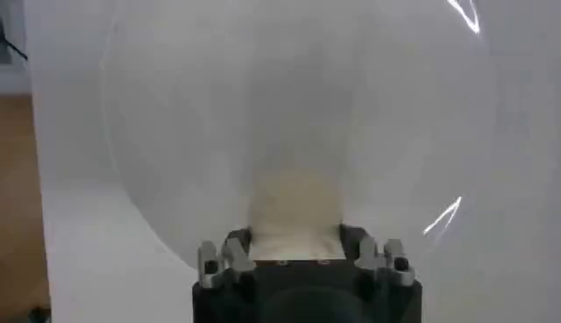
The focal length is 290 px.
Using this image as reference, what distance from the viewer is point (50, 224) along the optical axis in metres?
0.216

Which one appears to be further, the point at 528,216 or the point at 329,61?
the point at 528,216

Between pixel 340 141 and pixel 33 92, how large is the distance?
0.237 m

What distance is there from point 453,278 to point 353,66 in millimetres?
227

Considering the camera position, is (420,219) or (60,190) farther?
(420,219)

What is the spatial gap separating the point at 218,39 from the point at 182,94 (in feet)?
0.164

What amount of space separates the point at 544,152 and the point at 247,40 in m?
0.311

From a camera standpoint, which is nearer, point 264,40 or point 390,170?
point 264,40

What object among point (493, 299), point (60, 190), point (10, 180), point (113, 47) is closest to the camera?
point (113, 47)

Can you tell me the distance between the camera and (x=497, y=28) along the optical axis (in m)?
0.263

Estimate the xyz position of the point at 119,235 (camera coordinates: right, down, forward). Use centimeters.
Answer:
(-12.9, 5.5, 22.5)

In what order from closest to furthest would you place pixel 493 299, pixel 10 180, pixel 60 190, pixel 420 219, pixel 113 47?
pixel 113 47
pixel 60 190
pixel 420 219
pixel 493 299
pixel 10 180

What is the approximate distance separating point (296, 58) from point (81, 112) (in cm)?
16.9

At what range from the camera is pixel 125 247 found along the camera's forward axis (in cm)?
22.6

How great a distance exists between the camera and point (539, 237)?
0.968 feet

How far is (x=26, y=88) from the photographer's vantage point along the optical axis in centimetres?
70.5

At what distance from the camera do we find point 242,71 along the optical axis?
0.223 m

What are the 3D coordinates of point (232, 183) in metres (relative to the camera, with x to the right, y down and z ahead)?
(-0.040, 0.015, 0.230)

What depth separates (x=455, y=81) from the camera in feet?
0.816

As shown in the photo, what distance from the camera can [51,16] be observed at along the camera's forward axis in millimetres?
202

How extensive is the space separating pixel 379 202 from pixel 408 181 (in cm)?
3.4

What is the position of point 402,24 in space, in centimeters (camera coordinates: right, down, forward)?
(10.1, -11.9, 23.9)

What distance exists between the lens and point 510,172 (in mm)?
281
